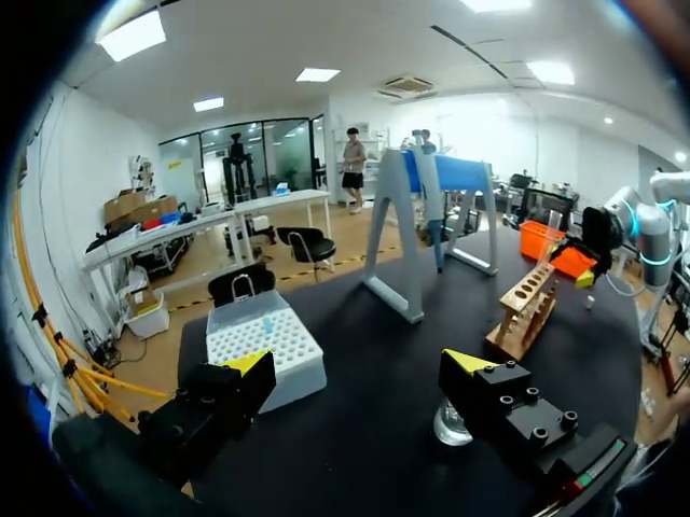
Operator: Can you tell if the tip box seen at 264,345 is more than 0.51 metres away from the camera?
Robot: No.
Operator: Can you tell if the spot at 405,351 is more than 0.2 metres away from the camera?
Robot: Yes.
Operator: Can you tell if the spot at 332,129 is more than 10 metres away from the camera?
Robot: No.
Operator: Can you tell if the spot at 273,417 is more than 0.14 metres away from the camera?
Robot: Yes.
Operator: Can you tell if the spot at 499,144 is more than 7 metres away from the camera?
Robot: No.
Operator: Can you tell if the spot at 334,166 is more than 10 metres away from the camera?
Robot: No.
